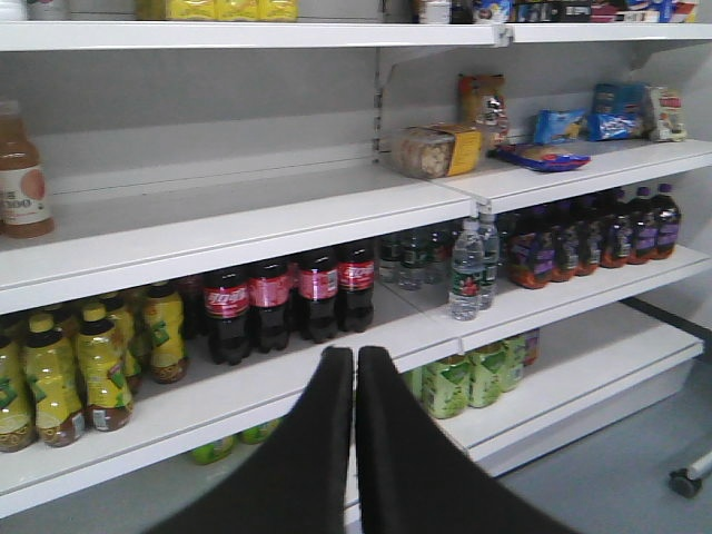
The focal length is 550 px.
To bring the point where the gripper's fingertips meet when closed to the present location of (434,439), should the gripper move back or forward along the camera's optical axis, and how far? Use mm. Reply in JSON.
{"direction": "back", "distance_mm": 40}

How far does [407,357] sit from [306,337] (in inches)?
8.04

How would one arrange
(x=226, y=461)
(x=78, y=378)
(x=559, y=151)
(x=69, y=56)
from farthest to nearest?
(x=559, y=151) → (x=226, y=461) → (x=69, y=56) → (x=78, y=378)

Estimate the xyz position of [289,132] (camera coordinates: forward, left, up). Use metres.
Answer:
(1.145, 0.130, 0.248)

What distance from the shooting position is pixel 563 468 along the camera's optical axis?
136.9 cm

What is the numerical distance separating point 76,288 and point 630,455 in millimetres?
1364

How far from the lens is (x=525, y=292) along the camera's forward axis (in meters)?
1.314

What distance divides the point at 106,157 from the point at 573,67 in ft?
3.984

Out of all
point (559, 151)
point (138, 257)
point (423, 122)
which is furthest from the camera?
point (423, 122)

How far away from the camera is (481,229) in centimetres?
113.9

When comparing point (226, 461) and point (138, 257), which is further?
point (226, 461)

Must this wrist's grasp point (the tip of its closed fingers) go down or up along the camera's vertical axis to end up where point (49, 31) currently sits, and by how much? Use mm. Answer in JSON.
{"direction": "up", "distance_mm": 265}

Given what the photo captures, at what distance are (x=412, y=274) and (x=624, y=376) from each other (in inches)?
24.82

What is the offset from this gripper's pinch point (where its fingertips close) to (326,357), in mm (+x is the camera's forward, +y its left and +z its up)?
(-13, 5, 9)

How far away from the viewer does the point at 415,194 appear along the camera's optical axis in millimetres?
1043

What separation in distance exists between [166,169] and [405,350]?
0.576 meters

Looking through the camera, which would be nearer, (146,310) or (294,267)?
(146,310)

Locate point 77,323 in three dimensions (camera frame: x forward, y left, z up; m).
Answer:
(0.813, 0.402, -0.104)

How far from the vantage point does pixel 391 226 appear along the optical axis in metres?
0.926

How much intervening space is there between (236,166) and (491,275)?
0.583 m

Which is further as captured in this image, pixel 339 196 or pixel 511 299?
pixel 511 299

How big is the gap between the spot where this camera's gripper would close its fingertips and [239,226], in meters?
0.769

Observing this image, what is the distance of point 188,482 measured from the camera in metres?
1.078

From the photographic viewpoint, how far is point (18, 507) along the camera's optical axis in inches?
29.27

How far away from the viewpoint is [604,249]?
56.06 inches

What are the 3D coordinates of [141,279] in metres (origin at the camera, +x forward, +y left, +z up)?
(0.738, 0.281, -0.037)

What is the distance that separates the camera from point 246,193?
3.376 feet
